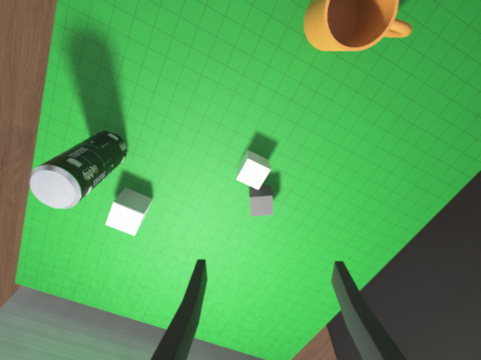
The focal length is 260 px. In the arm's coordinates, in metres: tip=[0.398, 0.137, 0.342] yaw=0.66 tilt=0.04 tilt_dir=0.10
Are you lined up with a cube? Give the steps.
Cube: at (252, 169)
Where the gripper would land: (252, 133)
Gap right in the image ≈ -0.001 m
Gap up in the image ≈ -0.042 m
Image right, in the arm's axes = (cos(yaw), sin(yaw)) = (cos(0.66), sin(0.66)) = (0.790, 0.613)
Image up, in the arm's axes = (-sin(yaw), cos(yaw)) = (-0.613, 0.790)
Move = gap right · image right + gap up · image up = -0.001 · (0.790, 0.613) + (-0.042) · (-0.613, 0.790) = (0.025, -0.034) m
New position = tip + move = (0.398, 0.137) + (0.025, -0.034) = (0.423, 0.103) m
Length of the move = √(0.025² + (-0.034)²) = 0.042 m
Lined up (within 0.02 m)? 0.042 ≥ 0.02, so no
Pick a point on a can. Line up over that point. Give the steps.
Can: at (77, 170)
Where the gripper would land: (252, 133)
Gap right in the image ≈ -0.191 m
Gap up in the image ≈ -0.002 m
Image right, in the arm's axes = (cos(yaw), sin(yaw)) = (cos(0.66), sin(0.66)) = (0.790, 0.613)
Image up, in the arm's axes = (-sin(yaw), cos(yaw)) = (-0.613, 0.790)
Move = gap right · image right + gap up · image up = -0.191 · (0.790, 0.613) + (-0.002) · (-0.613, 0.790) = (-0.150, -0.119) m
New position = tip + move = (0.398, 0.137) + (-0.150, -0.119) = (0.248, 0.018) m
Length of the move = √((-0.150)² + (-0.119)²) = 0.191 m
Lined up already (within 0.02 m)? 0.191 ≥ 0.02, so no
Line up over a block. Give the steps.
Block: at (128, 211)
Where the gripper would land: (252, 133)
Gap right in the image ≈ -0.186 m
Gap up in the image ≈ -0.103 m
Image right, in the arm's axes = (cos(yaw), sin(yaw)) = (cos(0.66), sin(0.66)) = (0.790, 0.613)
Image up, in the arm's axes = (-sin(yaw), cos(yaw)) = (-0.613, 0.790)
Move = gap right · image right + gap up · image up = -0.186 · (0.790, 0.613) + (-0.103) · (-0.613, 0.790) = (-0.084, -0.195) m
New position = tip + move = (0.398, 0.137) + (-0.084, -0.195) = (0.314, -0.058) m
Length of the move = √((-0.084)² + (-0.195)²) = 0.212 m
Lined up already (within 0.02 m)? 0.212 ≥ 0.02, so no
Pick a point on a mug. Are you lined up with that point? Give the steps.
Mug: at (352, 23)
Where the gripper would land: (252, 133)
Gap right in the image ≈ 0.120 m
Gap up in the image ≈ 0.136 m
Image right, in the arm's axes = (cos(yaw), sin(yaw)) = (cos(0.66), sin(0.66)) = (0.790, 0.613)
Image up, in the arm's axes = (-sin(yaw), cos(yaw)) = (-0.613, 0.790)
Move = gap right · image right + gap up · image up = 0.120 · (0.790, 0.613) + 0.136 · (-0.613, 0.790) = (0.011, 0.181) m
New position = tip + move = (0.398, 0.137) + (0.011, 0.181) = (0.409, 0.318) m
Length of the move = √(0.011² + 0.181²) = 0.181 m
Lined up (within 0.02 m)? 0.181 ≥ 0.02, so no
